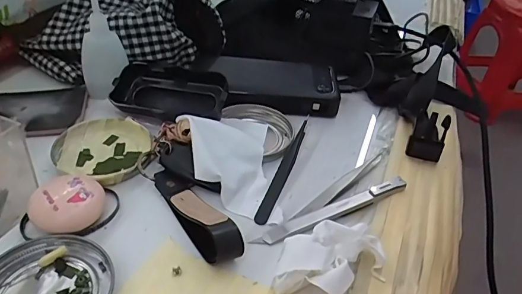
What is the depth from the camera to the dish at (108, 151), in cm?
35.2
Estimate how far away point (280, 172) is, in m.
0.35
